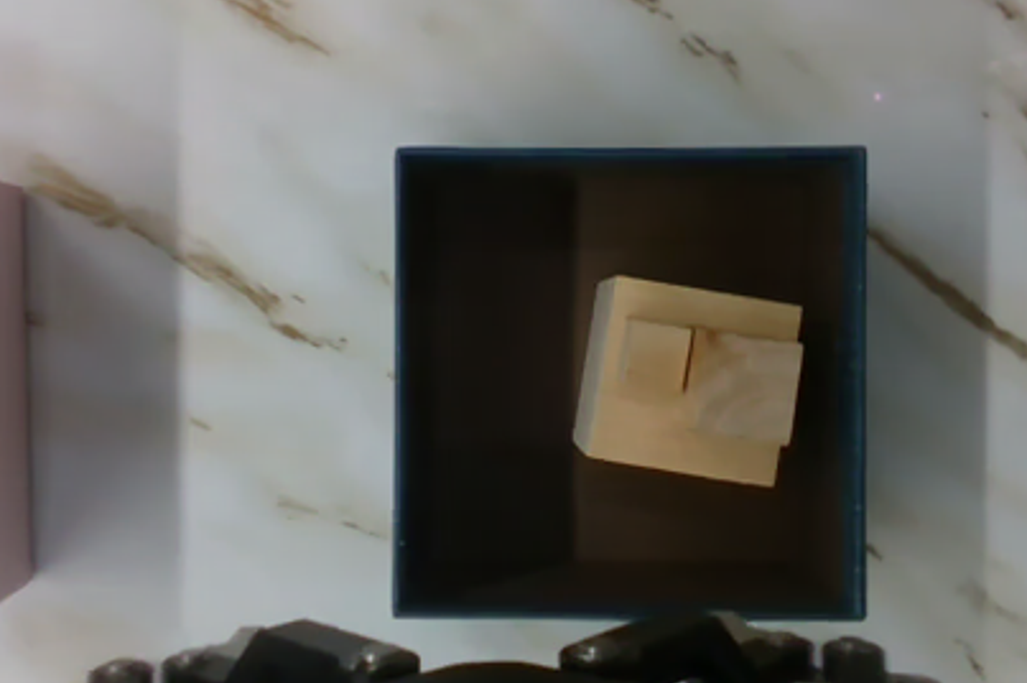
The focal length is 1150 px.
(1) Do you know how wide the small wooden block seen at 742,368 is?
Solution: about 3.0 centimetres
